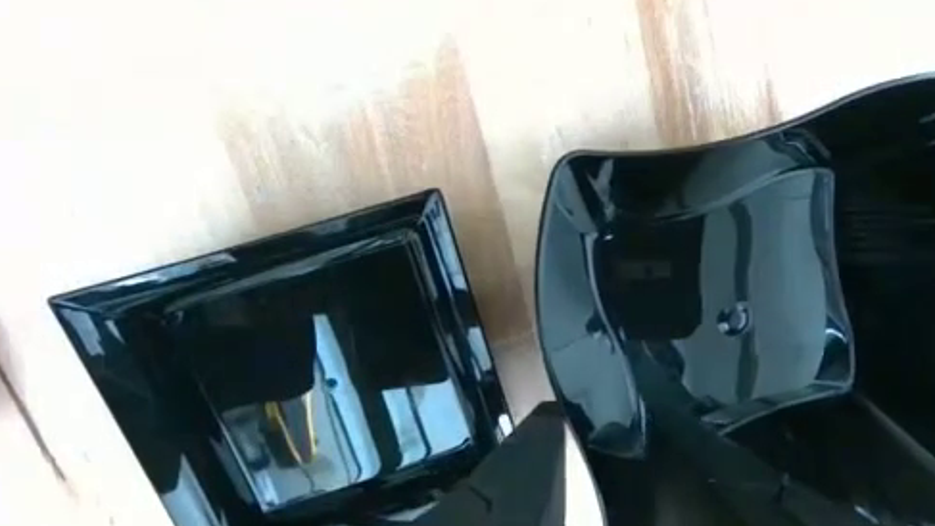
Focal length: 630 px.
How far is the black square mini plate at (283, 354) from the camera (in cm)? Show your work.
Real size ≈ 6.3 cm
Edges: (131, 448), (487, 347)
Apparent size = sqrt((487 - 131)^2 + (448 - 347)^2) = 370 px
Distance from the camera = focal length * real size / apparent size = 630 * 6.3 / 370 = 10.7 cm
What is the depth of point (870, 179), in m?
0.115
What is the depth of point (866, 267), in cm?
12.2
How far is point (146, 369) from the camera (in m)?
0.106
